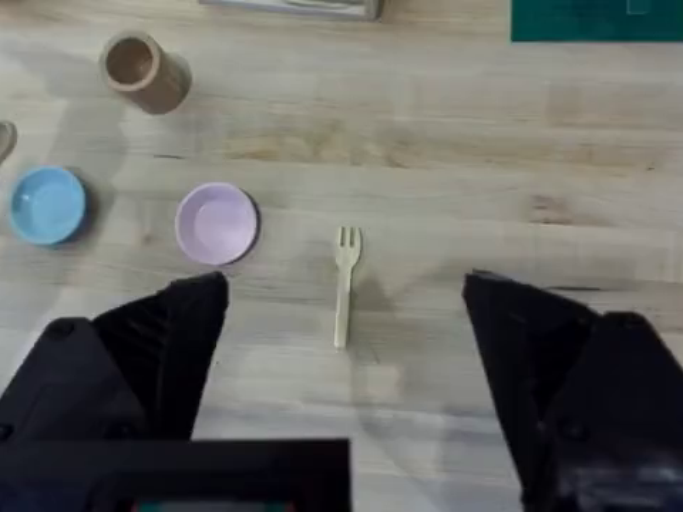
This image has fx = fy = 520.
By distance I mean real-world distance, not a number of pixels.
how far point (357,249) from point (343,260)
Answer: Roughly 0.017m
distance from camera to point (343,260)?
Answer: Roughly 0.490m
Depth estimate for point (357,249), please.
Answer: Roughly 0.491m
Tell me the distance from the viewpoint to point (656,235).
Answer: Roughly 0.469m
